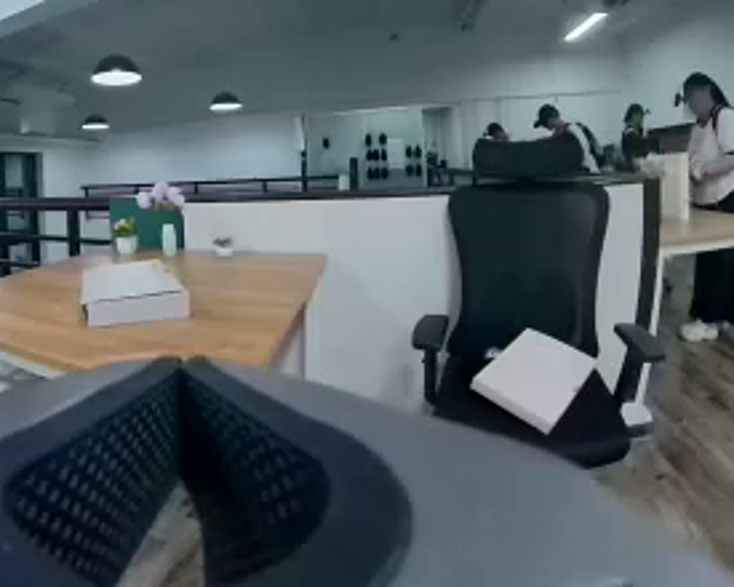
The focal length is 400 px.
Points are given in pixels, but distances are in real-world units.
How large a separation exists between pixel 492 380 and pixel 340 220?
0.739m

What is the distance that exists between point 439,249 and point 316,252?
0.448 metres

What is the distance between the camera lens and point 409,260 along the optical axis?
157.8 cm

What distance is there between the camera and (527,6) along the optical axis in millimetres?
5270

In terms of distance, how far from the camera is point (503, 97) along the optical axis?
5747mm

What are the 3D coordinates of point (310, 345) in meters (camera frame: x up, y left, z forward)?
(-0.212, 0.216, 1.698)

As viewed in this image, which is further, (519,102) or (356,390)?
(519,102)

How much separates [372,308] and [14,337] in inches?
48.25

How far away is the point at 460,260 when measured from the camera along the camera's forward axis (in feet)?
4.852

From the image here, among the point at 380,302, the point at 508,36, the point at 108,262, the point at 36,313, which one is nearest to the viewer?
the point at 36,313

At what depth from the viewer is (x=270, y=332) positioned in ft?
2.839

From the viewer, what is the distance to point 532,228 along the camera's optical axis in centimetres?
142.4

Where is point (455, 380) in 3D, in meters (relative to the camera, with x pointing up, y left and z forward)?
(-0.268, -0.274, 1.378)

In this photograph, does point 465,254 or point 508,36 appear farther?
point 508,36

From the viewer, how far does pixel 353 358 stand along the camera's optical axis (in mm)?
1711

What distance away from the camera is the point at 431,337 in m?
1.181

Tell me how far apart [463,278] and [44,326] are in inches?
50.08

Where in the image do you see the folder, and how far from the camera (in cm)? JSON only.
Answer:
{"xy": [132, 294], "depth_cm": 81.6}
